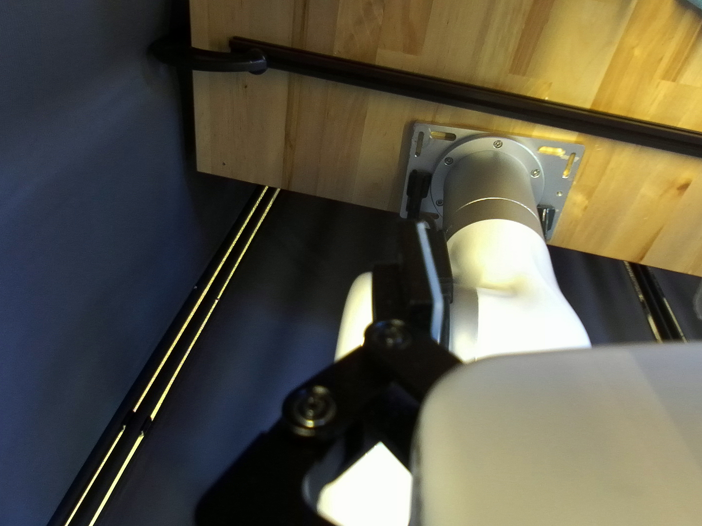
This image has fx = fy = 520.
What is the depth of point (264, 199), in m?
0.998
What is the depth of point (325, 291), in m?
0.874
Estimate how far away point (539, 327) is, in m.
0.343
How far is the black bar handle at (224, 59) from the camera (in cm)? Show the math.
True span ≈ 11.9 cm
Opposite edges: (149, 49), (267, 65)
Span in the image = √((267 − 149)² + (65 − 49)²) = 119 px
Depth = focal length × true span ÷ span in the image = 520 × 11.9 ÷ 119 = 52.0 cm
